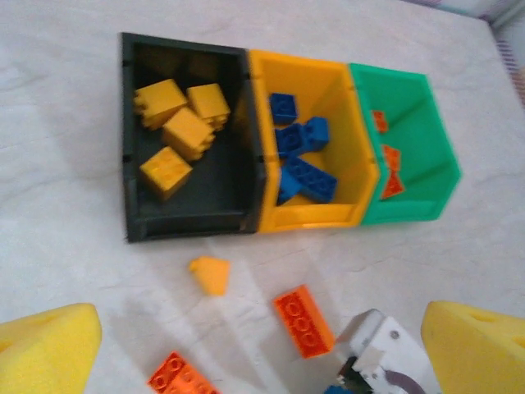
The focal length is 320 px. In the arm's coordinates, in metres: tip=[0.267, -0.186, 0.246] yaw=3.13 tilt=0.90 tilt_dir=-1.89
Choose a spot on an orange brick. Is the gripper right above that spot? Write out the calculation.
Orange brick: pixel (308, 330)
Where the gripper would land: (170, 326)
Error right in the image ≈ 0.128 m
Error up in the image ≈ -0.004 m
Image right, in the arm's axes = (cos(yaw), sin(yaw)) = (cos(3.13), sin(3.13)) = (-1.000, 0.012)
Image up, in the arm's axes = (-sin(yaw), cos(yaw)) = (-0.012, -1.000)
Move = error right × image right + error up × image up = 0.128 × (-1.000, 0.012) + (-0.004) × (-0.012, -1.000) = (-0.128, 0.006) m
New position = tip + move = (0.267, -0.186) + (-0.128, 0.006) = (0.139, -0.180) m
Distance to move = √((-0.128)² + 0.006²) = 0.128 m
Lined up (within 0.02 m)? 0.128 ≥ 0.02, so no
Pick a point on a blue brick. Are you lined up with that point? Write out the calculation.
Blue brick: pixel (283, 107)
Where the gripper would land: (170, 326)
Error right in the image ≈ 0.106 m
Error up in the image ≈ 0.244 m
Image right, in the arm's axes = (cos(yaw), sin(yaw)) = (cos(3.13), sin(3.13)) = (-1.000, 0.012)
Image up, in the arm's axes = (-sin(yaw), cos(yaw)) = (-0.012, -1.000)
Move = error right × image right + error up × image up = 0.106 × (-1.000, 0.012) + 0.244 × (-0.012, -1.000) = (-0.109, -0.243) m
New position = tip + move = (0.267, -0.186) + (-0.109, -0.243) = (0.158, -0.429) m
Distance to move = √((-0.109)² + (-0.243)²) = 0.266 m
Lined up (within 0.02 m)? 0.266 ≥ 0.02, so no
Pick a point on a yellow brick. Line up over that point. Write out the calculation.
Yellow brick: pixel (166, 171)
Where the gripper would land: (170, 326)
Error right in the image ≈ -0.020 m
Error up in the image ≈ 0.131 m
Image right, in the arm's axes = (cos(yaw), sin(yaw)) = (cos(3.13), sin(3.13)) = (-1.000, 0.012)
Image up, in the arm's axes = (-sin(yaw), cos(yaw)) = (-0.012, -1.000)
Move = error right × image right + error up × image up = -0.020 × (-1.000, 0.012) + 0.131 × (-0.012, -1.000) = (0.018, -0.131) m
New position = tip + move = (0.267, -0.186) + (0.018, -0.131) = (0.285, -0.317) m
Distance to move = √(0.018² + (-0.131)²) = 0.132 m
Already lined up (within 0.02 m)? 0.132 ≥ 0.02, so no
